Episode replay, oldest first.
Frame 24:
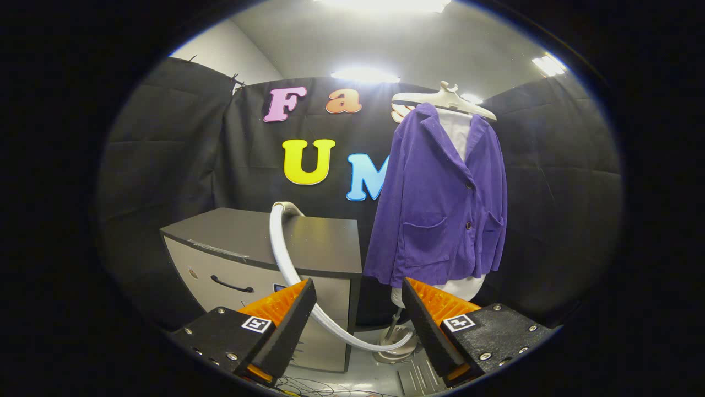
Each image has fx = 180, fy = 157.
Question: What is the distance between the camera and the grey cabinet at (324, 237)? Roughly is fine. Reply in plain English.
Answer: 42 centimeters.

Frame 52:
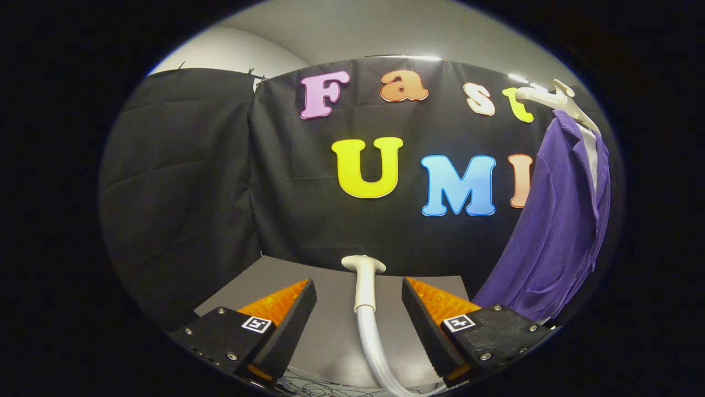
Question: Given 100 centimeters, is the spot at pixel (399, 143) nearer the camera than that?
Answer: Yep

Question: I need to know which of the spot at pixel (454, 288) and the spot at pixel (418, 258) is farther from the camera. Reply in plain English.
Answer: That's the spot at pixel (418, 258).

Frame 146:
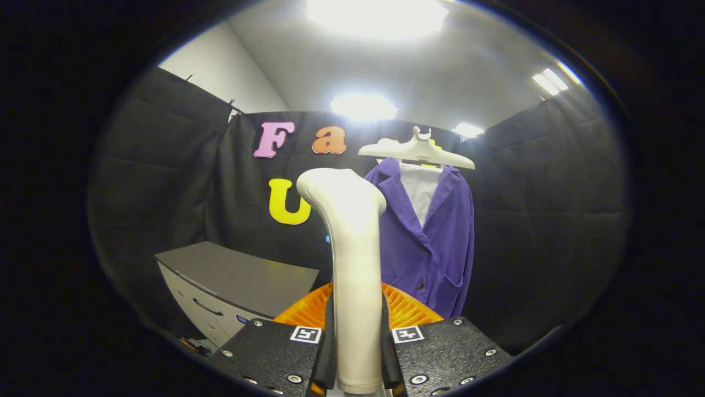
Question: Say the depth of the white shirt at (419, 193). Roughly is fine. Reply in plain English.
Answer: Roughly 49 centimeters.

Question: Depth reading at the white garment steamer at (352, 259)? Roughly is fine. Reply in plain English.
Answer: 11 centimeters or so.

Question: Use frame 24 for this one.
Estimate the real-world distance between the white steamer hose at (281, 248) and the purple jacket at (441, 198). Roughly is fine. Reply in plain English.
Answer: 40 centimeters or so.

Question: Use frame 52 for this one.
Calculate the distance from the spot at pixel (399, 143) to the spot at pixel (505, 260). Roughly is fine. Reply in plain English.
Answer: roughly 67 centimeters

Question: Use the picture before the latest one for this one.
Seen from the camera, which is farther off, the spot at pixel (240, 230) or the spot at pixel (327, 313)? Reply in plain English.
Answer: The spot at pixel (240, 230) is the farther one.

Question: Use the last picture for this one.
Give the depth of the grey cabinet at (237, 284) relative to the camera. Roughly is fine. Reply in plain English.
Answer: Approximately 36 centimeters.

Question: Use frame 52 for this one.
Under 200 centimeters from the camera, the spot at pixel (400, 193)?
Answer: Yep

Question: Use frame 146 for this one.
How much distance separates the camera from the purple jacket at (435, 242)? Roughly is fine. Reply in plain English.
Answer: Roughly 44 centimeters.

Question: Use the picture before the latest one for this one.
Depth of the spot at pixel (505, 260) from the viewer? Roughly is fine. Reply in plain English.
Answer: Close to 24 centimeters.

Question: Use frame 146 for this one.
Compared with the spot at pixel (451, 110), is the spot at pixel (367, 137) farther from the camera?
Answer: Nope

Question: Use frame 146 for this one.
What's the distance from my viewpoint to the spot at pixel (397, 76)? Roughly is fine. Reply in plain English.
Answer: It's about 182 centimeters away.

